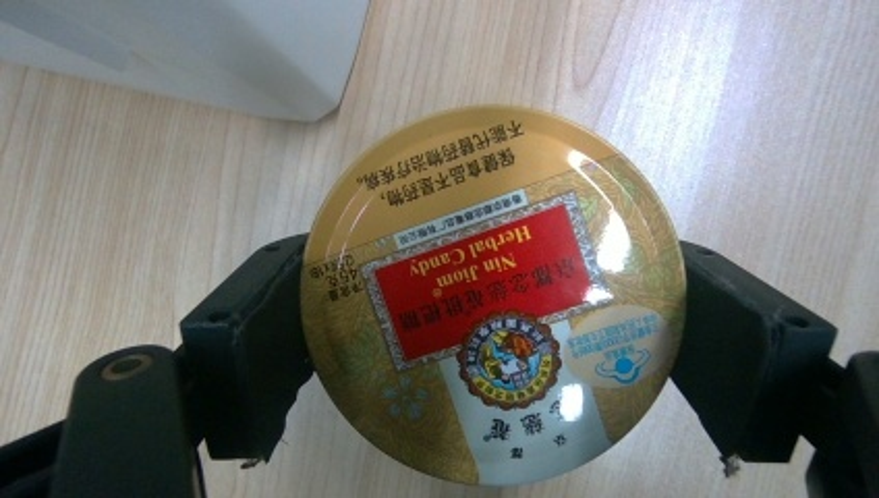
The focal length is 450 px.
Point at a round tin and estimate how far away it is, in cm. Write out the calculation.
Pixel: (492, 279)
Edges: (303, 295), (683, 295)
Size in the image = 683 − 303 = 380 px
True size ≈ 6.8 cm
Depth = focal length × true size ÷ size in the image = 450 × 6.8 ÷ 380 = 8.1 cm
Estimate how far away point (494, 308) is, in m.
0.078
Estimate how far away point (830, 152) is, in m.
0.147
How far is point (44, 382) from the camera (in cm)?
18.3
